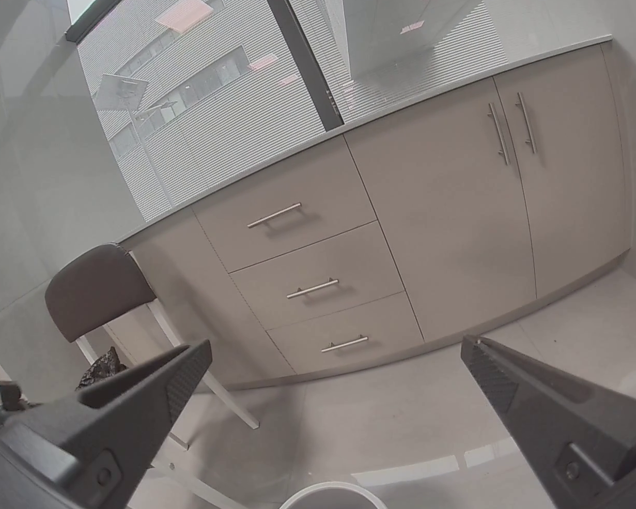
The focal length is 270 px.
(1) Checking: how far is the point at (405, 236) from my camera right now (cm)? Answer in JSON.
Solution: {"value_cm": 64.2}
(2) Along the viewing direction, how far away is the point at (237, 120) (cm)? Answer in JSON.
Solution: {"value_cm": 101.4}
(3) Where along the depth axis is the point at (210, 140), counting from the camera (cm)? Answer in JSON.
Solution: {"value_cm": 107.2}
(4) How much distance separates the camera from the point at (244, 366) (cm)? Answer in JSON.
Solution: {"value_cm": 95.6}
(5) What's the range from the camera to the point at (559, 335) (cm)? Answer in JSON.
Solution: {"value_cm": 64.4}
